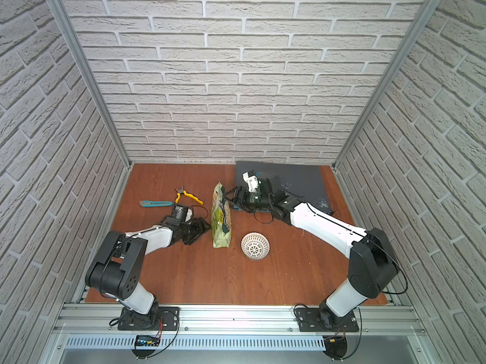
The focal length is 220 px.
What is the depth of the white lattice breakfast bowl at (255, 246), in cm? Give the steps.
Physical size ≈ 11.3 cm
Edges: (245, 256), (265, 236)
Size in the image = √((265 − 245)² + (256 − 236)²) = 28 px
Depth = focal length × physical size / size in the image = 220 × 11.3 / 28 = 88.8 cm
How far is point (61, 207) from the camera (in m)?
0.75
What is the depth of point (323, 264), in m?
0.88
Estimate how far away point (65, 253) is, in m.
0.78
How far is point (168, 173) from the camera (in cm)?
120.1
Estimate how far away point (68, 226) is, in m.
0.79
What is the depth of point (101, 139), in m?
1.01
